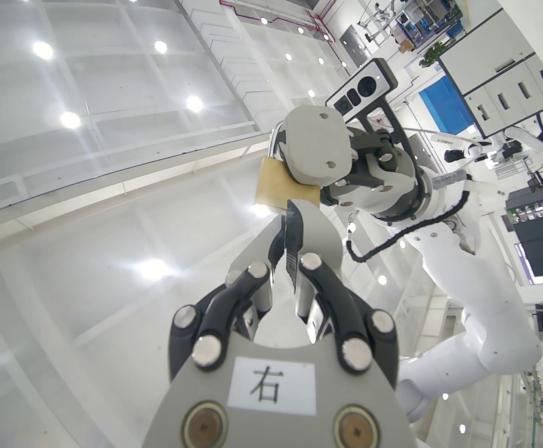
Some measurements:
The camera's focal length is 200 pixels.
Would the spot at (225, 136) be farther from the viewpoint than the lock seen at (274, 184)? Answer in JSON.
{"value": true}
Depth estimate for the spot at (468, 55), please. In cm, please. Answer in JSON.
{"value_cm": 124.2}
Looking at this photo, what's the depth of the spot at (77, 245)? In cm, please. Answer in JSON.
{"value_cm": 235.9}
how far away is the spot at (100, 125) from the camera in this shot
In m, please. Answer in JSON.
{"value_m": 2.736}
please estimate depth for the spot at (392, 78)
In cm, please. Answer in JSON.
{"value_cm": 18.1}
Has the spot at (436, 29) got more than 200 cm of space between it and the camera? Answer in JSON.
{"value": true}
